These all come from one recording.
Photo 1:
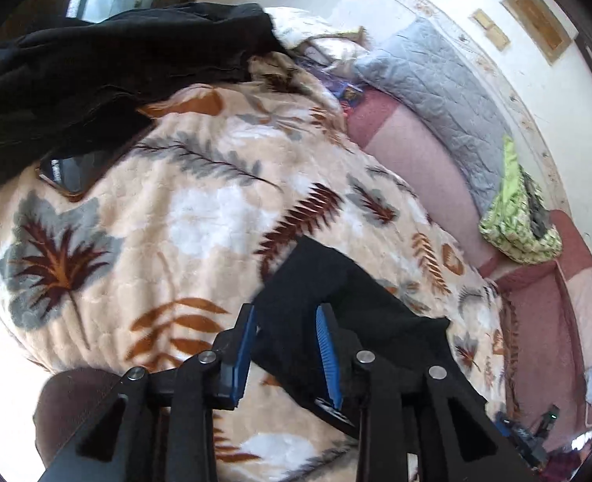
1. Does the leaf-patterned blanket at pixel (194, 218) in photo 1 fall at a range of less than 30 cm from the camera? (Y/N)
Y
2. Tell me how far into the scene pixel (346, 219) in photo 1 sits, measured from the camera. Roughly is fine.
36 cm
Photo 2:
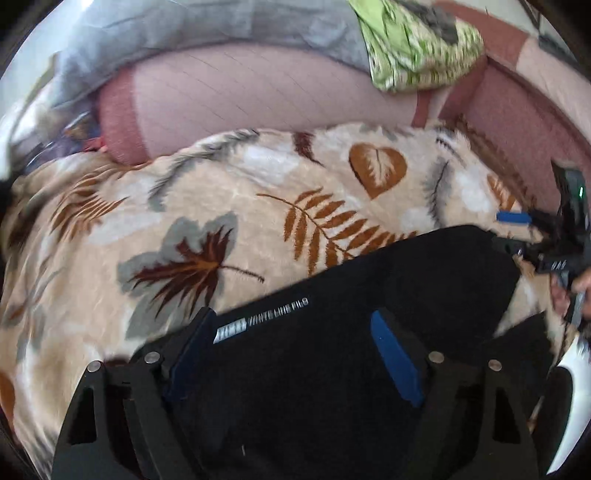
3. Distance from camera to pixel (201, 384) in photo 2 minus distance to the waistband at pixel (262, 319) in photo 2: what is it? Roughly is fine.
-4 cm
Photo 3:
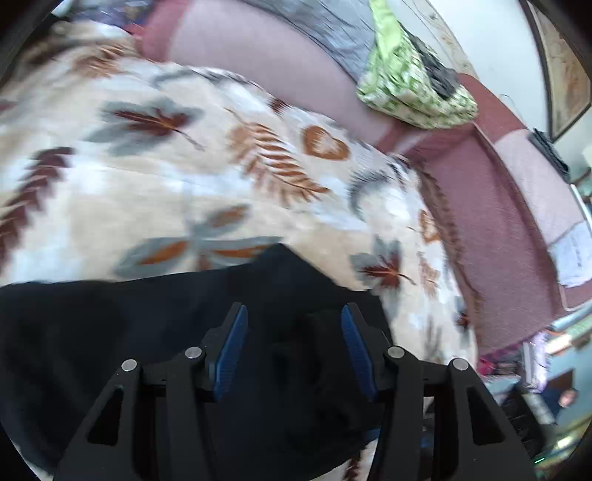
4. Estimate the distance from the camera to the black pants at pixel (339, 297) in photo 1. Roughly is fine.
22 cm
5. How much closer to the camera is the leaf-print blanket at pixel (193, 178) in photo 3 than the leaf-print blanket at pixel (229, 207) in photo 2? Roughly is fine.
4 cm
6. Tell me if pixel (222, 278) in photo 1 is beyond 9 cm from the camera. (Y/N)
Y
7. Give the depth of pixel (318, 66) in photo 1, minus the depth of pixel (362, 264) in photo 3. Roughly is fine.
23 cm
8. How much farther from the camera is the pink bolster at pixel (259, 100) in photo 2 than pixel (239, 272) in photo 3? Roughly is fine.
15 cm
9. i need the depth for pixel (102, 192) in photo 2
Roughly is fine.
25 cm
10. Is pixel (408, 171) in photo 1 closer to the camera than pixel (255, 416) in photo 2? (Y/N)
N
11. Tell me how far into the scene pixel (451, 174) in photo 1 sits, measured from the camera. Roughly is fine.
59 cm
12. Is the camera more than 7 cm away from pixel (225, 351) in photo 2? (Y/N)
Y
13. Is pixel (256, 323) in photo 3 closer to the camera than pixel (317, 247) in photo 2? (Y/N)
Y
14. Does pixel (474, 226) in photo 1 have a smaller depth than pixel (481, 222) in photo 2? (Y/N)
N
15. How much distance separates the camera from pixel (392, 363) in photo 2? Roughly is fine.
8 cm
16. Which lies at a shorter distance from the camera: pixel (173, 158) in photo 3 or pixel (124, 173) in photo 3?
pixel (124, 173) in photo 3
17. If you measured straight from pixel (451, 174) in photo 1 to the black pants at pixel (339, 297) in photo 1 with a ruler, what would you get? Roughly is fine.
61 cm
